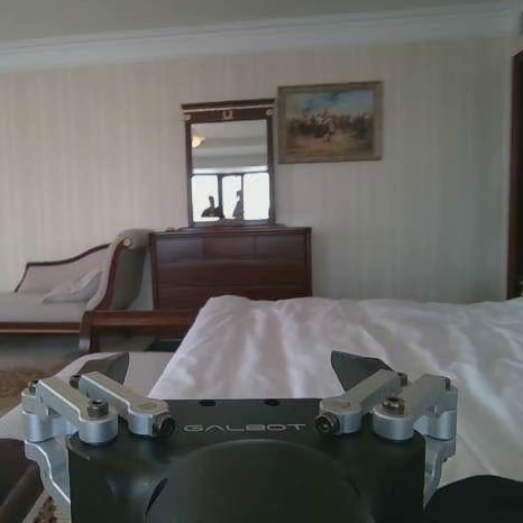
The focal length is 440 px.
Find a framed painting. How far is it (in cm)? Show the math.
Position in the image: (329, 124)
Edge pixels: (278, 124), (381, 120)
Span in pixels = sqrt((381 - 278)^2 + (124 - 120)^2) = 103 px
Physical span ≈ 77.9 cm
Distance = focal length * physical span / span in pixels = 440 * 77.9 / 103 = 332.8 cm
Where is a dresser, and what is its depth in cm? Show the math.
Position in the image: (251, 262)
Edge pixels: (152, 270), (310, 259)
Span in pixels = sqrt((310 - 152)^2 + (270 - 259)^2) = 158 px
Physical span ≈ 111.4 cm
Distance = focal length * physical span / span in pixels = 440 * 111.4 / 158 = 310.2 cm
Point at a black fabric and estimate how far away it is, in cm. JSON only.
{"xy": [478, 499], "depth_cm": 44.0}
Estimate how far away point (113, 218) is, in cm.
364.3
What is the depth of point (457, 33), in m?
3.289
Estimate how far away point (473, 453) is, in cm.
54.6
